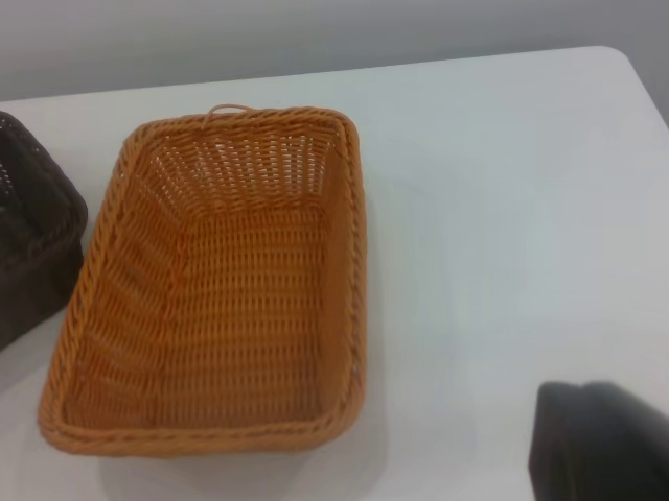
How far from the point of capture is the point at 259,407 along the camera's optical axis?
1.444ft

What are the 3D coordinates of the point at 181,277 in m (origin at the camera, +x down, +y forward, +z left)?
(0.017, 0.516, 0.119)

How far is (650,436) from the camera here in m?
0.10

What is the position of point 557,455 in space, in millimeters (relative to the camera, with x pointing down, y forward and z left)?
(34, 110, -39)

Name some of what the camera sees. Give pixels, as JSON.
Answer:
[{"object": "whole brown basket", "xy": [220, 292]}]

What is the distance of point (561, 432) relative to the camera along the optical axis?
10.8cm

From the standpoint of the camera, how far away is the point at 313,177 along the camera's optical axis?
0.54 metres

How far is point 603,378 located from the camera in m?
0.44

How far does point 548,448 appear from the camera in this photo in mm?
116

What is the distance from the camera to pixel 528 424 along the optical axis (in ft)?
1.38

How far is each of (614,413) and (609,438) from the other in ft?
0.04

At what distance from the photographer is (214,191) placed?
1.806 ft

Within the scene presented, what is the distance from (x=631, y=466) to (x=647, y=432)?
0.01 metres
